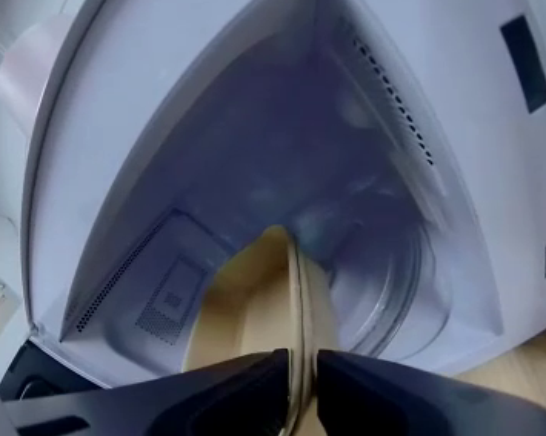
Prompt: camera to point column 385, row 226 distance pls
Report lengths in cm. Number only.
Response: 23.4

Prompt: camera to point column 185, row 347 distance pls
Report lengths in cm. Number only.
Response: 27.2

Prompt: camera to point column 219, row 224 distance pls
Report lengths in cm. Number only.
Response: 39.4

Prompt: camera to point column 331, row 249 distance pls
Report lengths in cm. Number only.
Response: 27.9

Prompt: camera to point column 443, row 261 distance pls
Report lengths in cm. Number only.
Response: 15.0

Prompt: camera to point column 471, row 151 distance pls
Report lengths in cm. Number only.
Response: 4.8

